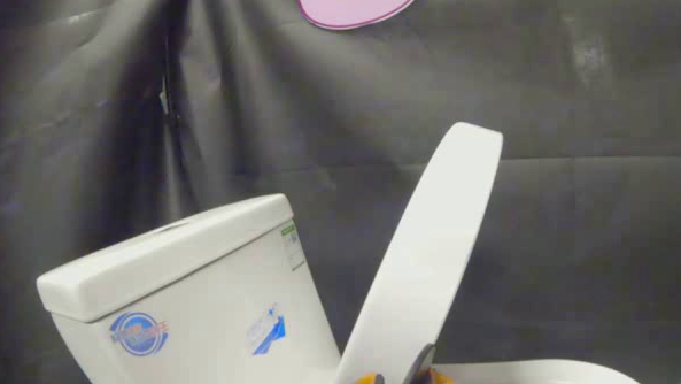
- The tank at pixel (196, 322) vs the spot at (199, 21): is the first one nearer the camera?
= Yes.
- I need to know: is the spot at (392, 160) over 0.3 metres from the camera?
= Yes.
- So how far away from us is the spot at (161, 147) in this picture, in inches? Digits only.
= 28.3
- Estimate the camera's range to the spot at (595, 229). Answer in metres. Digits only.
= 0.551
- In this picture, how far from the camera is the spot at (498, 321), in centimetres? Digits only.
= 65.1
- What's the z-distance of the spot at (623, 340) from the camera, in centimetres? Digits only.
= 53.9
